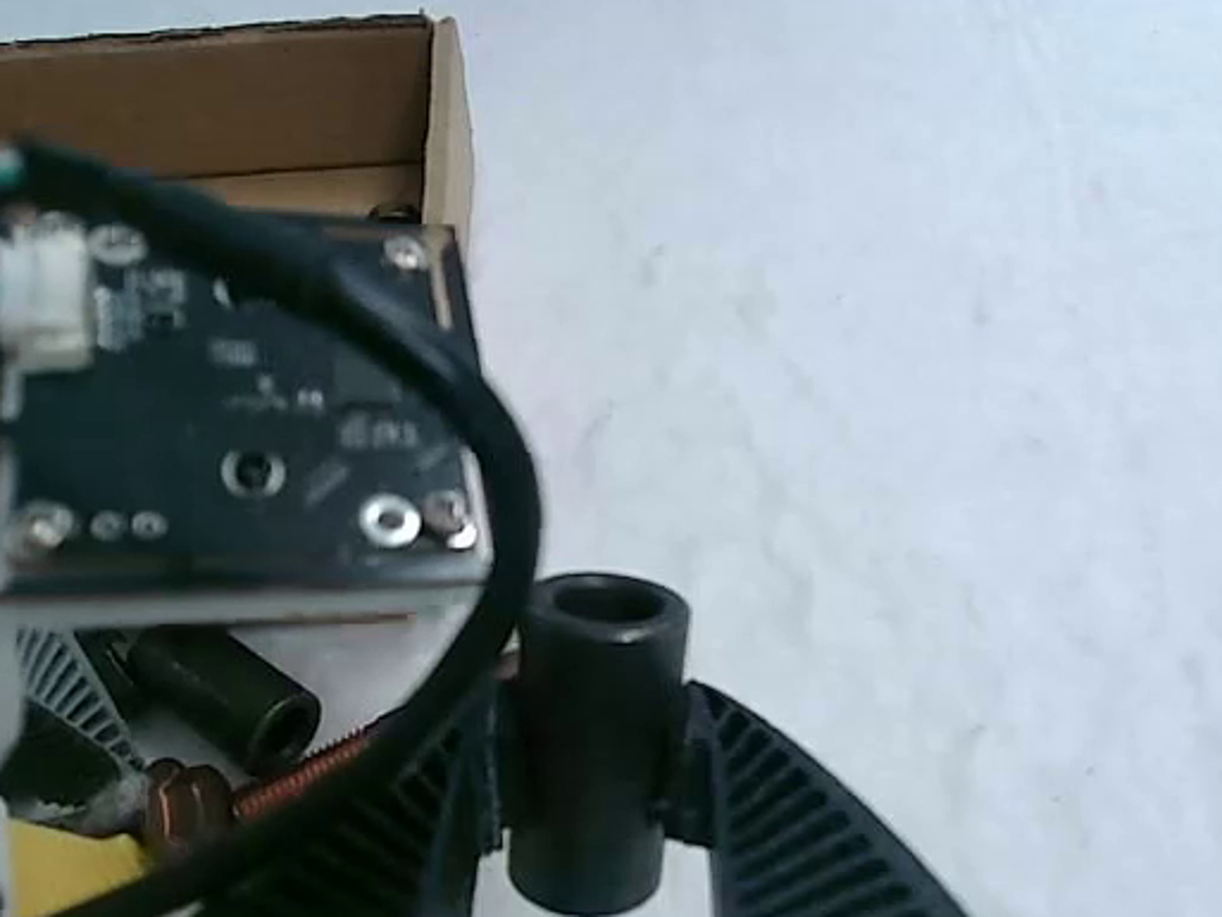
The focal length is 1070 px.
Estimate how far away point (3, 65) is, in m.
0.27
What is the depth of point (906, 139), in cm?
32.8
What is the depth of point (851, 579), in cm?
23.2
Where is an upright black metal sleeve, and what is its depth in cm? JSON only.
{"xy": [596, 818], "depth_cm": 12.9}
